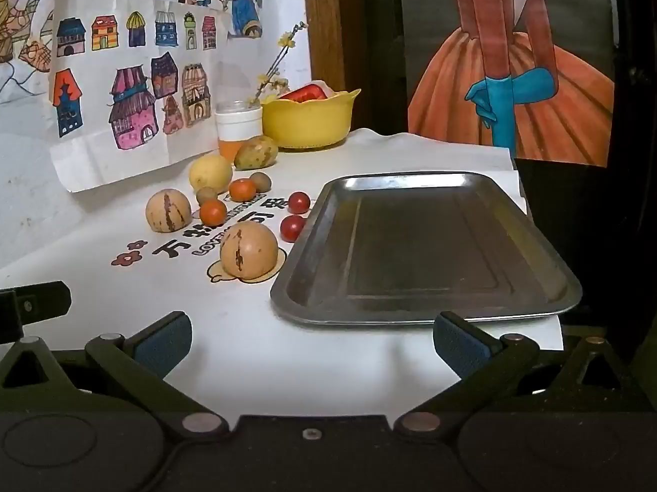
[request] Judging by the image, how wide do you think the brown fruit near (x=248, y=253) is?
[reply] 4.4 centimetres.
[request] How far does the metal tray near (x=401, y=249) sit from the brown fruit near (x=248, y=253)?
[reply] 12.7 centimetres.
